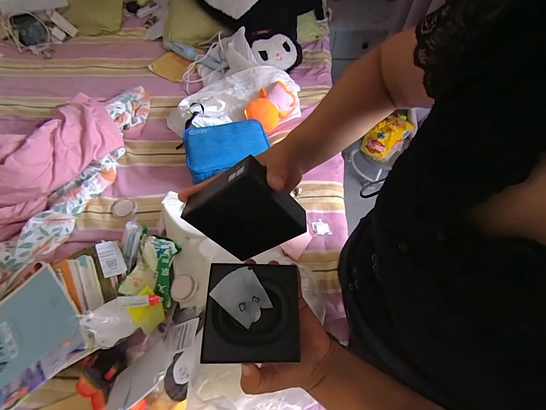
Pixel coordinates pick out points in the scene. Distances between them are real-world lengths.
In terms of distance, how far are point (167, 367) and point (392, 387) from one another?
19.54 inches

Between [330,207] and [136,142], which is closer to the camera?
[330,207]

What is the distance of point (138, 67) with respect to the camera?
1.24m

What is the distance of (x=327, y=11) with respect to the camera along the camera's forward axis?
1313 mm

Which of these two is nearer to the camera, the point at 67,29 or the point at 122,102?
the point at 122,102

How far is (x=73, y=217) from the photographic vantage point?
82.7 cm

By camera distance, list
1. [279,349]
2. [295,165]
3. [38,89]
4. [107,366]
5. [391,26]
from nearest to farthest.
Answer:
[279,349] → [295,165] → [107,366] → [38,89] → [391,26]

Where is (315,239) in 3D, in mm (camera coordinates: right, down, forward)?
(129, 104, 811)

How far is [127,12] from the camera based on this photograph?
150.8 cm

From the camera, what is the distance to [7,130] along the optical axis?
1.07 metres

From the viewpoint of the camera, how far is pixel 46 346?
1.812 feet

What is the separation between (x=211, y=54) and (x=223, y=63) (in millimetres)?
61

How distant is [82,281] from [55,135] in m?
0.53

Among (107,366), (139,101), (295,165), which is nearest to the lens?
(295,165)

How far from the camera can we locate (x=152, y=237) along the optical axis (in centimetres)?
72.9

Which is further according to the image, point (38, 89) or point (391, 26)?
point (391, 26)

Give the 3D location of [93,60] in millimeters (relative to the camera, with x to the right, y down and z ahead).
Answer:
(-872, -703, 1287)

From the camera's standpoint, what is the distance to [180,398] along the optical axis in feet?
1.96

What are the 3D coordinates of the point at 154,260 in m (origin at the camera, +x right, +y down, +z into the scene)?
(-0.317, 0.148, 0.708)

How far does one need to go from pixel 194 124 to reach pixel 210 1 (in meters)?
0.61

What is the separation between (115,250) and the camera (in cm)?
71.9

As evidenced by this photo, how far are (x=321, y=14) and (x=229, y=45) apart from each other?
0.52 meters

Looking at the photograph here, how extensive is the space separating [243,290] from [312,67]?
114.2cm
